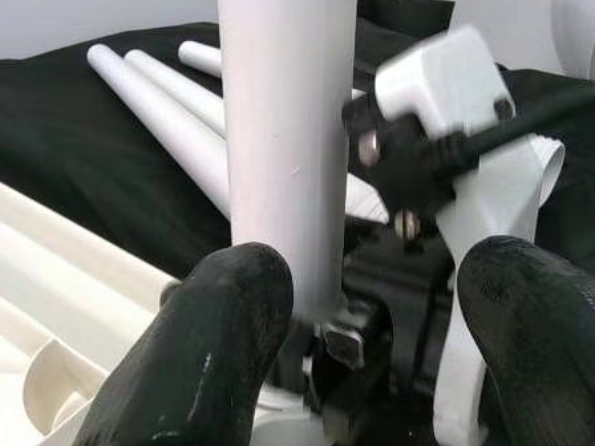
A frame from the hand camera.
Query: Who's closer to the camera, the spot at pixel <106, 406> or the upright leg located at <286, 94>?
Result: the spot at pixel <106, 406>
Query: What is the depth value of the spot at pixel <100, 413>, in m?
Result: 0.062 m
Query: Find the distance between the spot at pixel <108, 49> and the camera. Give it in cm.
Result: 45.4 cm
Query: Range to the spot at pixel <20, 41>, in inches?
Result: 20.1 in
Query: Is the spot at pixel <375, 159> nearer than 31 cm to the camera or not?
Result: yes
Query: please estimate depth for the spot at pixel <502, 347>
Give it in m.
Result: 0.082 m
